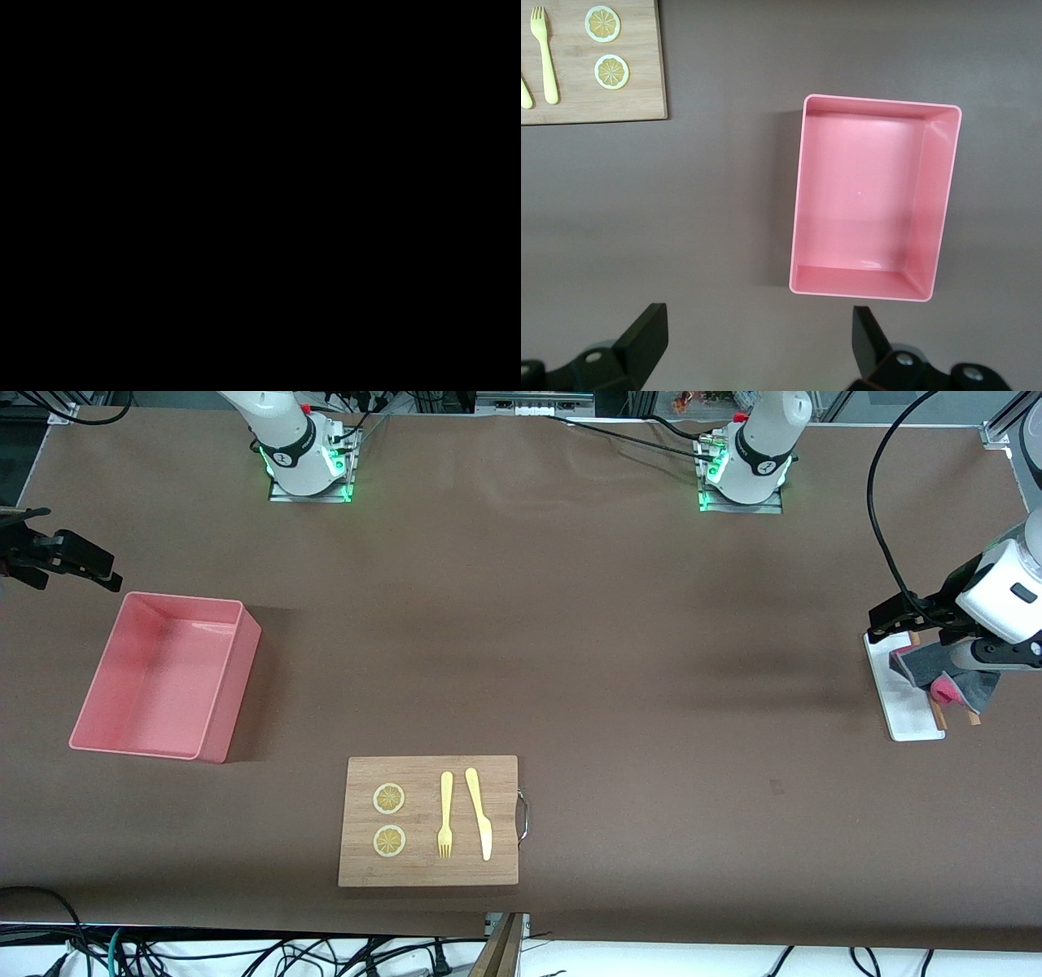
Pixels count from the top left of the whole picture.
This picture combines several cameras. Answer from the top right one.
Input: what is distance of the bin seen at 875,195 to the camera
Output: 23.3 inches
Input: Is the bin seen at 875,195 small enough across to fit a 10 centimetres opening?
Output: no
